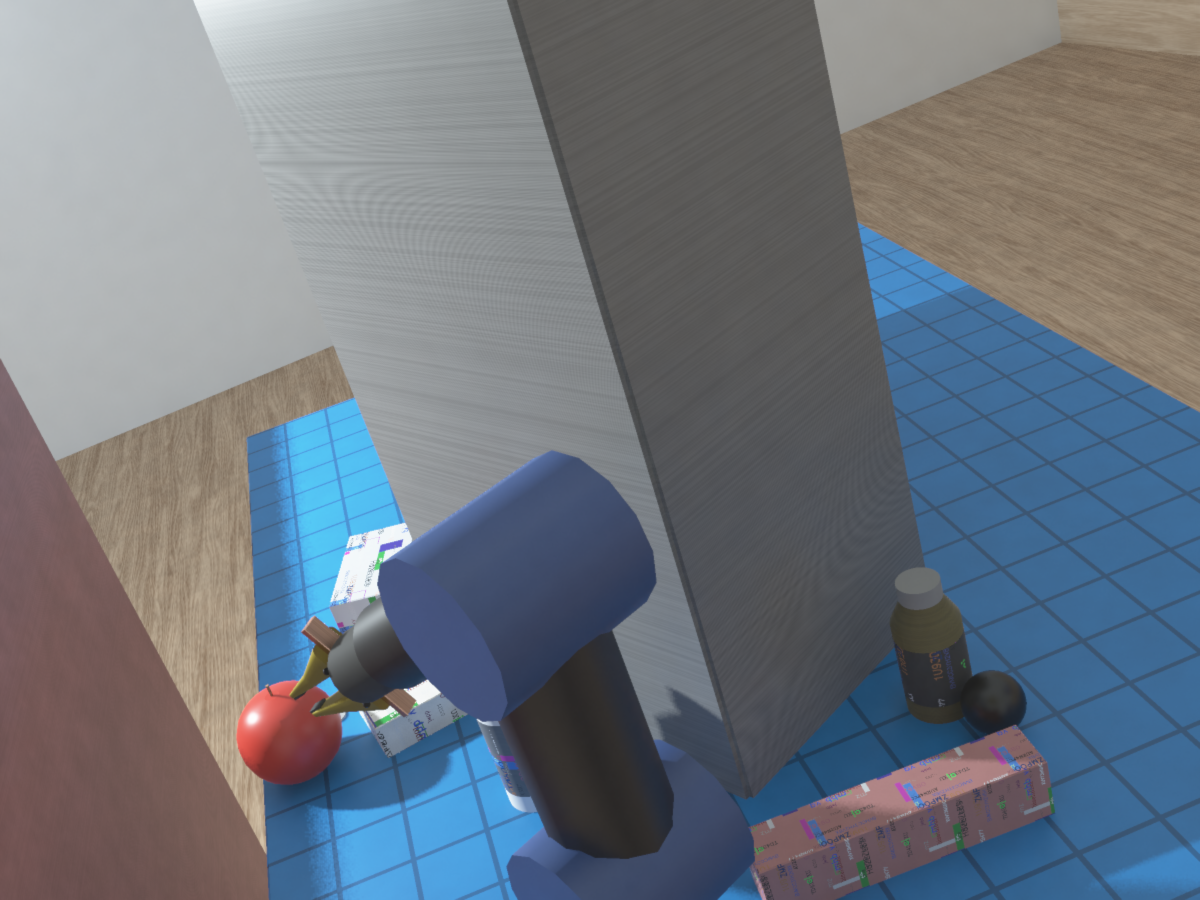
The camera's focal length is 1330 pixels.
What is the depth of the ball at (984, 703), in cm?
85.2
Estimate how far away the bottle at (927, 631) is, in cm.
94.9
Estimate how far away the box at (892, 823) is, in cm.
80.6
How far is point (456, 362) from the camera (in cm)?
86.9
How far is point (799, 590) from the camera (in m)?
0.90
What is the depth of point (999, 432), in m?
1.22
